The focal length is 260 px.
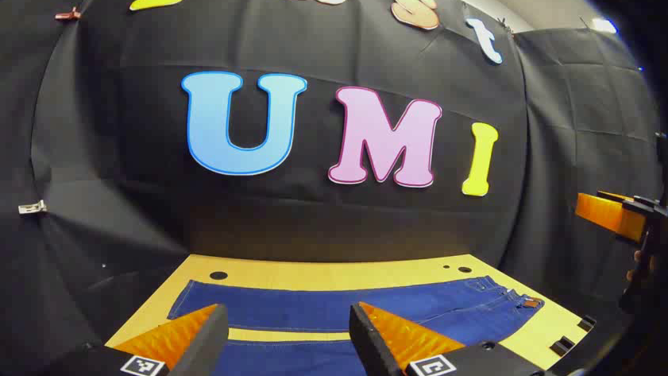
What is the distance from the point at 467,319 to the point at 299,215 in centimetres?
55.2

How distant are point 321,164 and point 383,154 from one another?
0.162 metres

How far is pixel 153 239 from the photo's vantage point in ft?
1.934

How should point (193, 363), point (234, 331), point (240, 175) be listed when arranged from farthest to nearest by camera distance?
point (240, 175) > point (234, 331) > point (193, 363)

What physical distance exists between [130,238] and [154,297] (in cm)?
23.2

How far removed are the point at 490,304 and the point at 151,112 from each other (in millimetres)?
1070

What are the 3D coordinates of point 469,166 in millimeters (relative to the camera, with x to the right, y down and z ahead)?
(434, -77, 728)

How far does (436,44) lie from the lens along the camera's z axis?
1.970 ft

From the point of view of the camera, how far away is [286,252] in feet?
2.320

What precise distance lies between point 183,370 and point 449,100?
0.802 m

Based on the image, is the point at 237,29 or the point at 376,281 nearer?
the point at 237,29

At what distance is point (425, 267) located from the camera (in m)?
0.799

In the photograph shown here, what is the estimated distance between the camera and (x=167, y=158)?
52.0cm

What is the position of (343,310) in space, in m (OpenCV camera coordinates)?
(0.033, 0.324, 0.535)

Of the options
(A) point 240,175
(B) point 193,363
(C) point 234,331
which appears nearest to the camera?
(B) point 193,363

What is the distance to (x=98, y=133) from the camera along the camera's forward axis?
431mm

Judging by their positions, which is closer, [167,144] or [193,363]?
[193,363]

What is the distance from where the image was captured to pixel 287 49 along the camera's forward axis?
1.655 ft

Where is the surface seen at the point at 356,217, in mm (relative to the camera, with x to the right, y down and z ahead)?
(63, 92, 698)

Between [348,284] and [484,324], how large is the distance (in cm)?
40.6

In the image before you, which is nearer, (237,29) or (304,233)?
(237,29)

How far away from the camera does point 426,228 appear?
0.768m

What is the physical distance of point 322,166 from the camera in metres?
0.617
